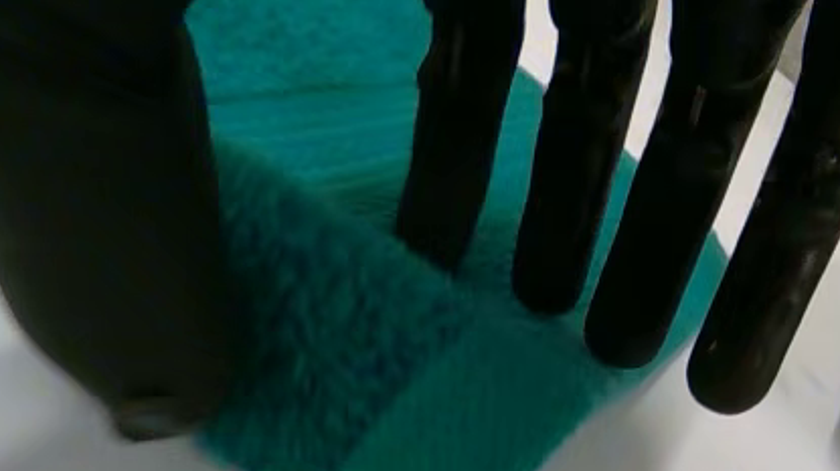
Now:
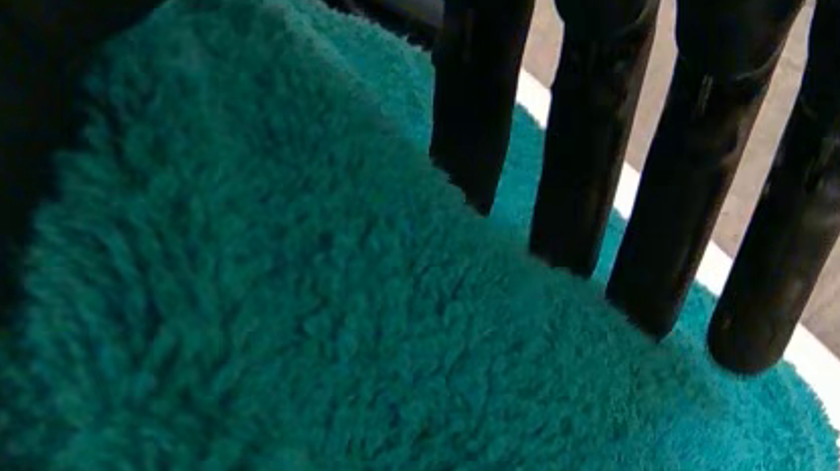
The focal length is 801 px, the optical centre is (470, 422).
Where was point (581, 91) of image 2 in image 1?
moved
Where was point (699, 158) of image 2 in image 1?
moved
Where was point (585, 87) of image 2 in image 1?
moved
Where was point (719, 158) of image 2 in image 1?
moved
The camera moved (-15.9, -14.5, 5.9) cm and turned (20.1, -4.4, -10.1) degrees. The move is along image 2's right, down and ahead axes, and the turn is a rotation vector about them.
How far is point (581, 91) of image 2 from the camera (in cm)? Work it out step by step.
In image 1: it moved, so can't triangulate
Depth ≈ 13.0 cm
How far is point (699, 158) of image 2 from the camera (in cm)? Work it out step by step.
In image 1: it moved, so can't triangulate
Depth ≈ 12.5 cm
